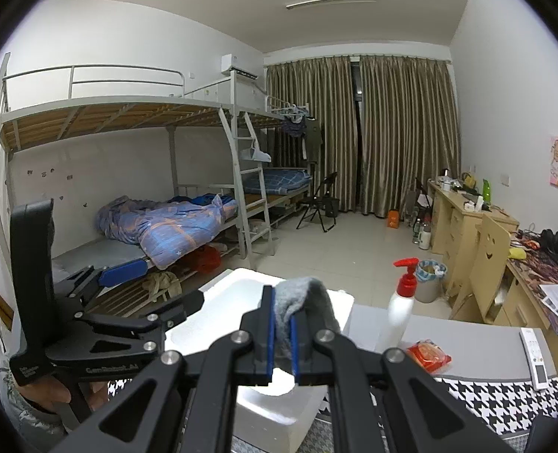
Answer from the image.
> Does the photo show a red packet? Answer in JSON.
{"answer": true}
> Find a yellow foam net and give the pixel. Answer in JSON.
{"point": null}
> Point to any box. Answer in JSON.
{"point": [220, 314]}
